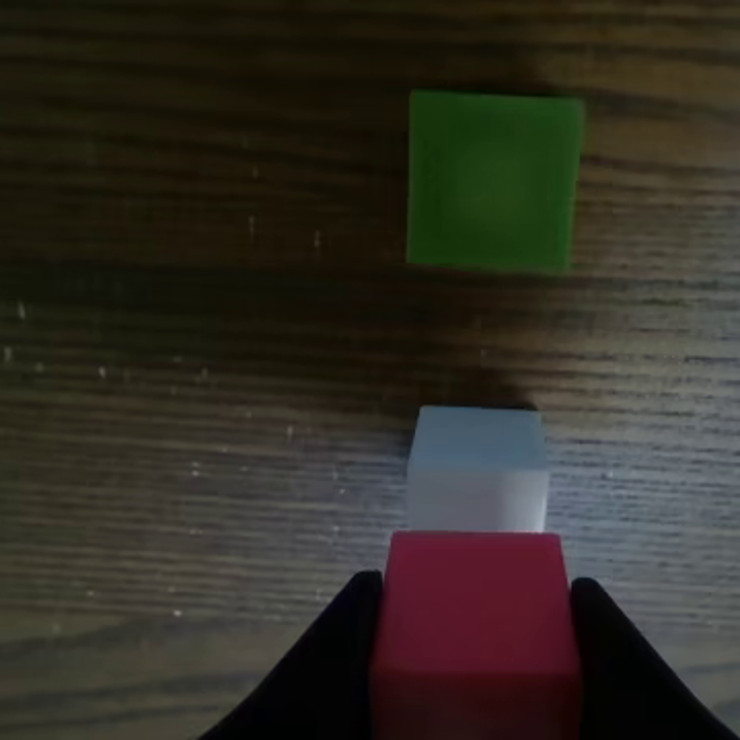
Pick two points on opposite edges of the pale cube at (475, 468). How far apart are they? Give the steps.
Physical size ~ 2.5 cm
Edges: (407, 467), (549, 471)
Size in pixels = sqrt((549 - 407)**2 + (471 - 467)**2) = 142 px
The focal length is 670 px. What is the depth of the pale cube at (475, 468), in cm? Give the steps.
Depth = focal length * physical size / size in pixels = 670 * 2.5 / 142 = 11.8 cm
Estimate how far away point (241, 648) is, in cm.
16.9
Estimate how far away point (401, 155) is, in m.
0.126
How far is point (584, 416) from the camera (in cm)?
14.4
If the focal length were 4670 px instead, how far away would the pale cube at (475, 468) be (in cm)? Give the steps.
Depth = focal length * physical size / size in pixels = 4670 * 2.5 / 142 = 82.2 cm
